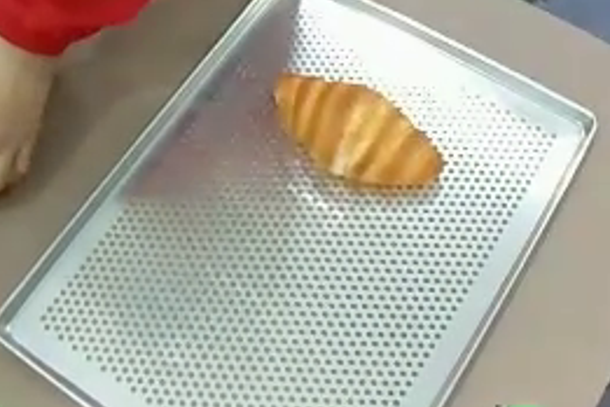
How wide does the golden croissant @ (351, 127) measure, in cm? Just the number.
Answer: 7.0
How long is the golden croissant @ (351, 127) in reality, in cm? Just the number.
Answer: 13.1
